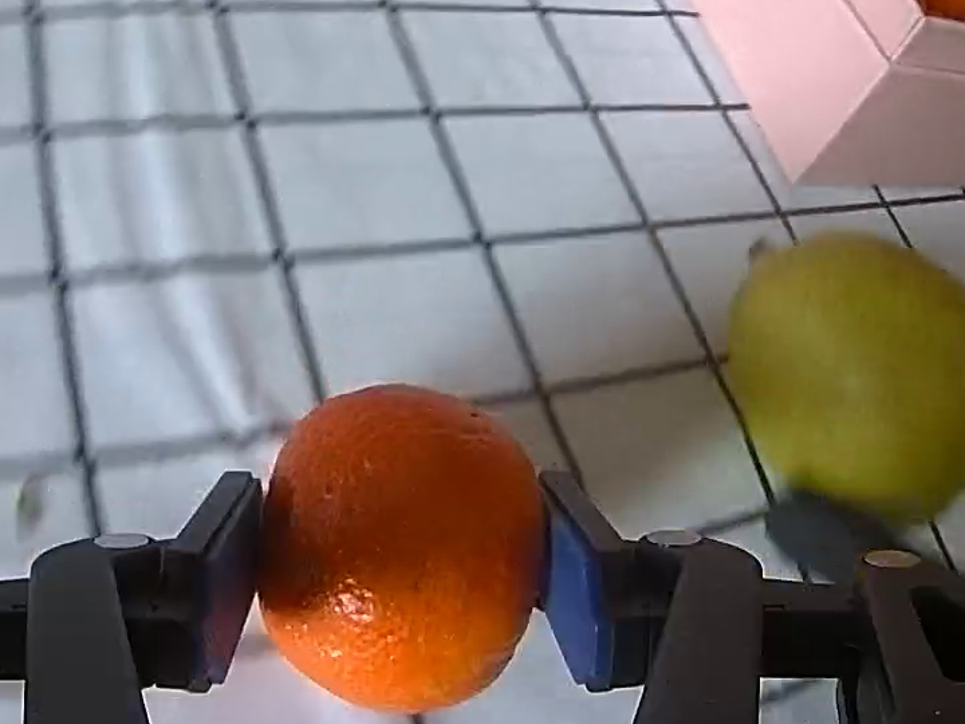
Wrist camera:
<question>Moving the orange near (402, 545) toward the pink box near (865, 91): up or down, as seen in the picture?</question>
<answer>Up</answer>
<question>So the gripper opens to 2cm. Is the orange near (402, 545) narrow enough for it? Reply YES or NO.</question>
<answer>NO</answer>
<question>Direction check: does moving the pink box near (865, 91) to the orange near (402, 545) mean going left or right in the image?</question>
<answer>Left</answer>
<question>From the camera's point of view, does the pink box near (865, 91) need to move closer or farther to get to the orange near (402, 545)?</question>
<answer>Closer</answer>
